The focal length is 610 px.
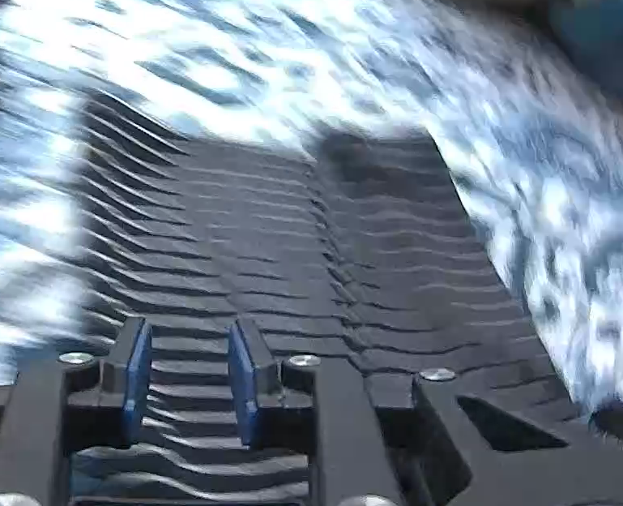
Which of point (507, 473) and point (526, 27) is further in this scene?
point (526, 27)

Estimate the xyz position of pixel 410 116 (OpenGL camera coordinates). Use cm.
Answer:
(8.1, 10.7, -47.2)

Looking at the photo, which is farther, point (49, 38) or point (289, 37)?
point (289, 37)

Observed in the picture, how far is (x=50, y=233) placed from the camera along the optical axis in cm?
23.1

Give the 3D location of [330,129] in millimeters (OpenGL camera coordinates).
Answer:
(14, 82, -400)

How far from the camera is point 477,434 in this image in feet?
0.27

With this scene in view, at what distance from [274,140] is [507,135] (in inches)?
10.93

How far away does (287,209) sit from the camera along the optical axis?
0.30 metres

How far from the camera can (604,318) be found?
0.38 meters

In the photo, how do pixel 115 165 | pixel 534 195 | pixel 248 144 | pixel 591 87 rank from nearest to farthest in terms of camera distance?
pixel 115 165 < pixel 248 144 < pixel 534 195 < pixel 591 87

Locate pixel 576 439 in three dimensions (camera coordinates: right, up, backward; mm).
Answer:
(40, -28, -81)

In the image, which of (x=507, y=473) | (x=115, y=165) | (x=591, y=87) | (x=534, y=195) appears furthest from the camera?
(x=591, y=87)

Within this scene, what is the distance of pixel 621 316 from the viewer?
1.285 feet

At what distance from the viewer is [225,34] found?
1.442ft

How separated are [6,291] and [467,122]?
42.4cm

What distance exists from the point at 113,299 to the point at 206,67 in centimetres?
22.2

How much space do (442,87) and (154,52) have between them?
29.8 cm

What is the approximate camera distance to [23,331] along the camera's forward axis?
0.638 ft

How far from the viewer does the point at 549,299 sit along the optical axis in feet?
1.20

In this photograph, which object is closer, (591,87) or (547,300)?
(547,300)

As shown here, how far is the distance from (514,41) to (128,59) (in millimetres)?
683

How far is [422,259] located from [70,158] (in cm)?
18.2

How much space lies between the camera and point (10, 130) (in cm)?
26.3
